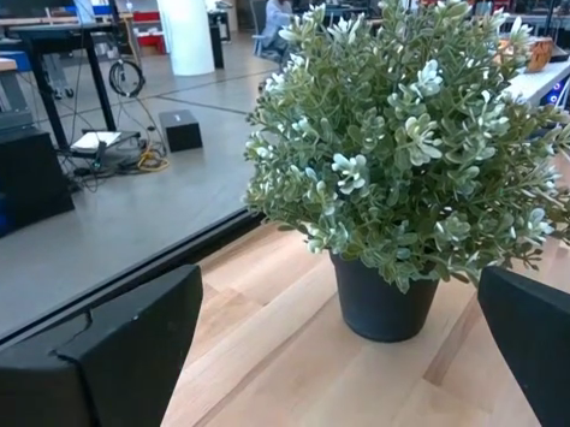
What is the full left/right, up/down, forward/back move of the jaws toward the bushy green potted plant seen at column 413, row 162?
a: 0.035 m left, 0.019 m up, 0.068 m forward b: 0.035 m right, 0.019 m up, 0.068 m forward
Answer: b: 0.035 m right, 0.019 m up, 0.068 m forward
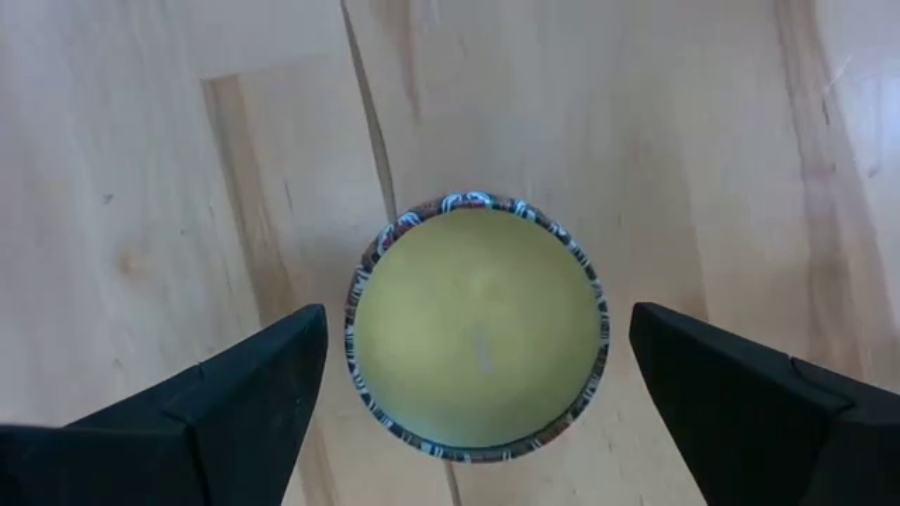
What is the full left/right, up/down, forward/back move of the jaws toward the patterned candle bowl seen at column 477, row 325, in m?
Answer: 0.003 m left, 0.000 m up, 0.001 m forward
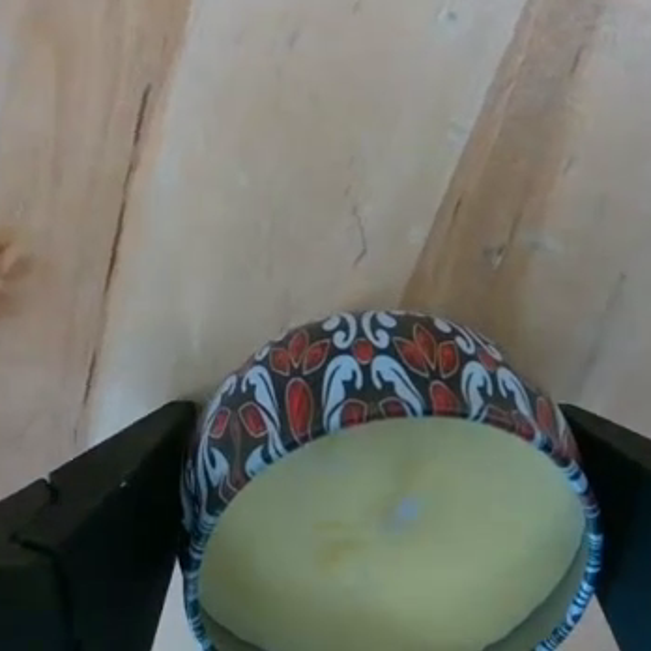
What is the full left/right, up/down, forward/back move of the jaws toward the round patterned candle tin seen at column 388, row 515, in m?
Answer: 0.001 m right, 0.004 m down, 0.019 m back
